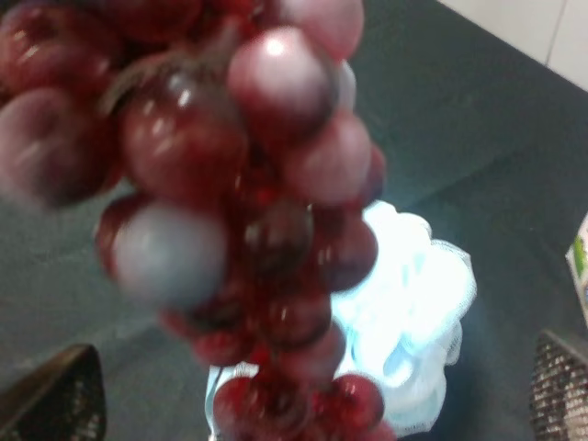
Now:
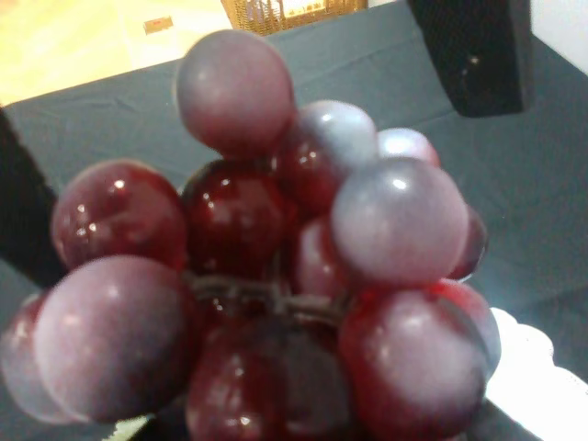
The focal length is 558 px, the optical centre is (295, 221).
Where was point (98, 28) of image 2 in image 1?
out of view
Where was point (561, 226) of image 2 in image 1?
[426, 138]
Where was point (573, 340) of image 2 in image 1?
[447, 231]
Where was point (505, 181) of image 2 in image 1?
[374, 108]
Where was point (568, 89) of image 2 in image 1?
[418, 20]
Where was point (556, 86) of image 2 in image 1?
[407, 19]
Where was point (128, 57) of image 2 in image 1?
out of view
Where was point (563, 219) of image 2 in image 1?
[427, 132]
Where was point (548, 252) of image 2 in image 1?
[418, 162]
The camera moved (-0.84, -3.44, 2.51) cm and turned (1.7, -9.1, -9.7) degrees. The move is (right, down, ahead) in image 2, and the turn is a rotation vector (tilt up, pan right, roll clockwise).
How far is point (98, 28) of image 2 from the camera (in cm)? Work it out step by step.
Same point in image 1: out of view, so can't triangulate
Depth ≈ 167.3 cm
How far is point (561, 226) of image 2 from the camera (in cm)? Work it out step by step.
Same point in image 1: (426, 138)
Lens distortion: small
Without the rotation = (426, 138) rotated by (-1.7, 9.1, 9.7) degrees = (535, 183)
Disparity in y = 183 - 226 = -43 px
Pixels from centre = 183 - 221 = -38 px
Depth = (focal length × move down - pixels from centre × move ahead) / disparity = (558 × (-3.44) - (-38) × 2.51) / (-43) = (-1919.52 - (-95.38)) / (-43) = -1824.14 / (-43) = 42.4 cm
